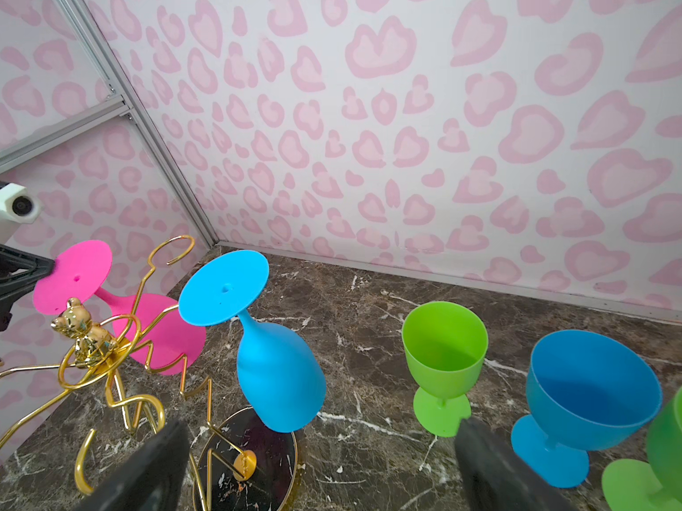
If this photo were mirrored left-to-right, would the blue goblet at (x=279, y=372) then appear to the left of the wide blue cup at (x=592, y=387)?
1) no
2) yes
1
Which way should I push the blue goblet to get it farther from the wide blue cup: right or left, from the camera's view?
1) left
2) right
1
